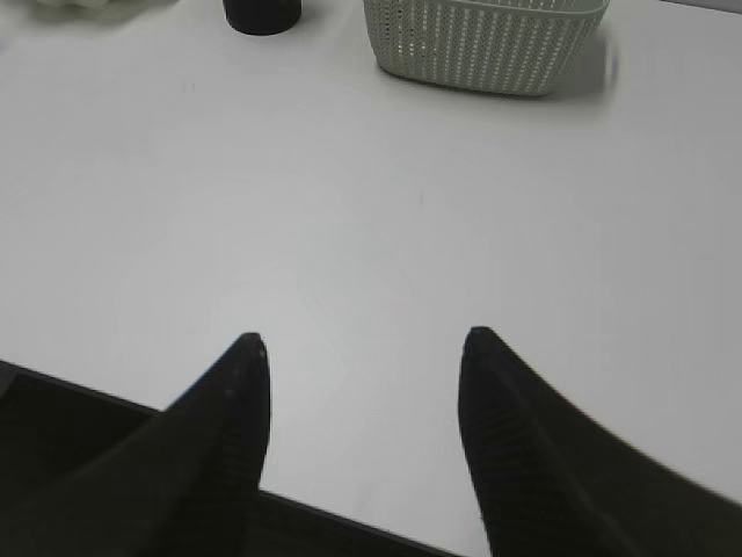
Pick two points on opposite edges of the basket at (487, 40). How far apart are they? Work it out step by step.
Physical size ≈ 17.7 cm
Edges: (372, 48), (582, 48)
Size in the image = 582 - 372 = 210 px
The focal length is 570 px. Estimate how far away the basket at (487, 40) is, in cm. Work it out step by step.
Depth = focal length · physical size / size in the image = 570 · 17.7 / 210 = 48.0 cm
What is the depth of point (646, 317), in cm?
38.4
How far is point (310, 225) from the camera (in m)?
0.427
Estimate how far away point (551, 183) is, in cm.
45.3
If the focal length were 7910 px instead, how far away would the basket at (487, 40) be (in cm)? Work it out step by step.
Depth = focal length · physical size / size in the image = 7910 · 17.7 / 210 = 666.7 cm
